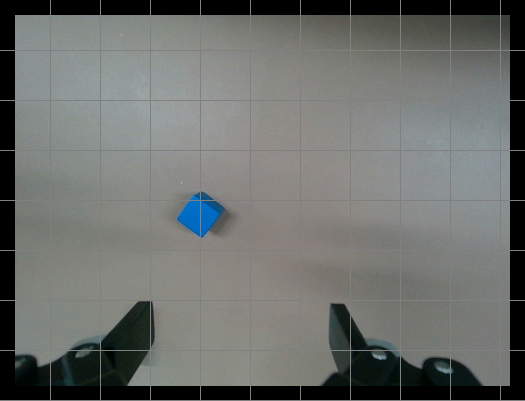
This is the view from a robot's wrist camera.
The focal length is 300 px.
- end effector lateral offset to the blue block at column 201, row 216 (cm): left 8.4
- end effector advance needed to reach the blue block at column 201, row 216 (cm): 29.8
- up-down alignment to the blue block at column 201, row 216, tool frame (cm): up 0.3
